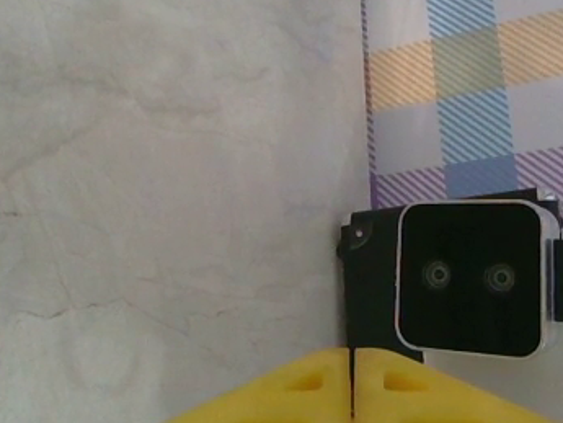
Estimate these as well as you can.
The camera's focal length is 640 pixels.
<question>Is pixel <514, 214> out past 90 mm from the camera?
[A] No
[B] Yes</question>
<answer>[B] Yes</answer>
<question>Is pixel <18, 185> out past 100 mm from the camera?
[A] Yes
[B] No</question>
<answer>[A] Yes</answer>
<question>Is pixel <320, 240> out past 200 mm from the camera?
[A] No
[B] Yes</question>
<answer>[B] Yes</answer>
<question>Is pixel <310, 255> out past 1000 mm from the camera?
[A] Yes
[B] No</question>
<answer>[B] No</answer>
